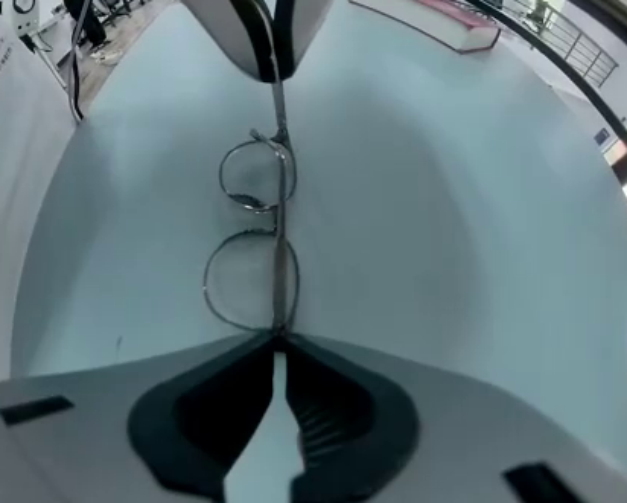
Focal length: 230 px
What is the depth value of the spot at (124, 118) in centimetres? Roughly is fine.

17

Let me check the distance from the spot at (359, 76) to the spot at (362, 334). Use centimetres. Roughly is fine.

26

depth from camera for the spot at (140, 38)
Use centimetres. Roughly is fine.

24

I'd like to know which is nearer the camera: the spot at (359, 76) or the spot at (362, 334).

spot at (362, 334)

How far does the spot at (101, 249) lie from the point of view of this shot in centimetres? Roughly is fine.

13

